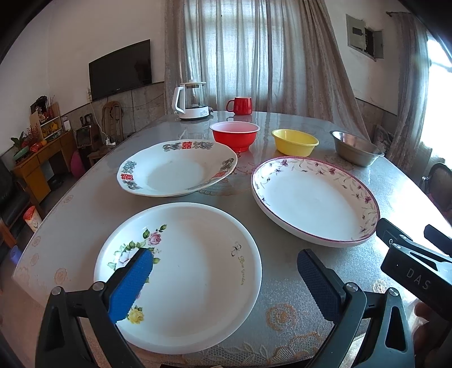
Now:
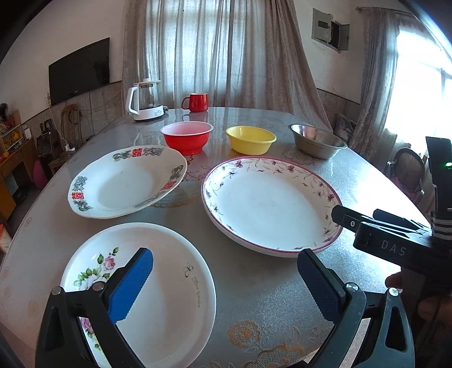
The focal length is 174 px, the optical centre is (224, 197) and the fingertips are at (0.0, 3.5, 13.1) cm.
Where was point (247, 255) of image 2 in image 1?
[291, 242]
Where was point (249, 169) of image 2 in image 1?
[294, 168]
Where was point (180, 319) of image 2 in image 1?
[221, 295]
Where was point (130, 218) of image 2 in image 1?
[178, 201]
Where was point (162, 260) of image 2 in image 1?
[210, 238]
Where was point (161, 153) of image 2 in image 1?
[211, 147]
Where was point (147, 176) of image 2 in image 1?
[196, 166]
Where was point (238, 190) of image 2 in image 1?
[284, 186]
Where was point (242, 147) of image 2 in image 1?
[287, 148]
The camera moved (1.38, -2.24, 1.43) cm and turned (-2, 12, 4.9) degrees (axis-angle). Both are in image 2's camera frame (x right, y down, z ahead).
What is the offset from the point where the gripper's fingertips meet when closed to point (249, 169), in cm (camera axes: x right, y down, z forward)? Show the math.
In image 1: (294, 168)
Lens distortion: too large to triangulate
Depth ≈ 30.2 cm
Right of the camera ≈ 4.5 cm
Down from the camera ≈ -5.0 cm
Offset = (right, down, depth) - fingertips = (4.5, -5.0, 30.2) - (0.0, 3.5, 13.1) = (4.5, -8.5, 17.1) cm
Would the fingertips close on that exact spot? no
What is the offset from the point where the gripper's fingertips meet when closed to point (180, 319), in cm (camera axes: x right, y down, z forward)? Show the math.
In image 1: (221, 295)
Lens distortion: too large to triangulate
Depth ≈ 11.5 cm
Right of the camera ≈ -3.7 cm
Down from the camera ≈ 10.1 cm
Offset = (right, down, depth) - fingertips = (-3.7, 10.1, 11.5) - (0.0, 3.5, 13.1) = (-3.7, 6.6, -1.6) cm
Would the fingertips close on that exact spot? no
